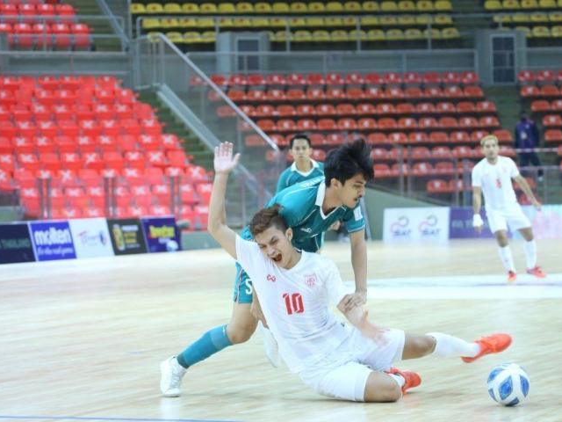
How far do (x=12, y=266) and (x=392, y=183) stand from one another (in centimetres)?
1081

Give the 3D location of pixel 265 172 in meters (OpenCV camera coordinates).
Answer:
(-0.36, -0.89, 28.78)

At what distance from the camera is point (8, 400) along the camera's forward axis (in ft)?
26.1

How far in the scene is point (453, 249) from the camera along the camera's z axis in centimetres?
2654

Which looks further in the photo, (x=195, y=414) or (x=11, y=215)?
(x=11, y=215)

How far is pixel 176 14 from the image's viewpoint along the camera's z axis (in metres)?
39.1

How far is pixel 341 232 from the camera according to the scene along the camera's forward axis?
31.3 meters

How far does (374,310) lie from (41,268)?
1096cm

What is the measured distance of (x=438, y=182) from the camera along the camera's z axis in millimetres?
30273

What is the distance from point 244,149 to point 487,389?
856 inches

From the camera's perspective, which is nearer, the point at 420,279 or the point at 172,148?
the point at 420,279

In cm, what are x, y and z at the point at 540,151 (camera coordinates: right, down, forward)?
(665, -152, 3171)

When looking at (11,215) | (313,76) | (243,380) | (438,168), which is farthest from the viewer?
(313,76)

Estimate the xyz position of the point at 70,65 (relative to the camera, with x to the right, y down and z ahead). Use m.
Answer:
(-5.85, -4.04, 34.51)

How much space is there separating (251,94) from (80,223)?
36.3 feet

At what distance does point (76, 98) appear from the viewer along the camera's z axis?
32.4 metres

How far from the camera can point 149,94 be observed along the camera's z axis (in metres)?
34.3

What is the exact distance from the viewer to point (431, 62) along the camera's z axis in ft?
127

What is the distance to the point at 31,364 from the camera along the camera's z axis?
980cm

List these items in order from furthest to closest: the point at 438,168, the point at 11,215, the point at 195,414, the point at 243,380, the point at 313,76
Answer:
the point at 313,76, the point at 438,168, the point at 11,215, the point at 243,380, the point at 195,414

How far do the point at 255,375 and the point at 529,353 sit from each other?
2239mm

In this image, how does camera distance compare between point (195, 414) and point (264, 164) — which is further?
point (264, 164)

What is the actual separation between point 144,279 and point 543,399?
12646mm
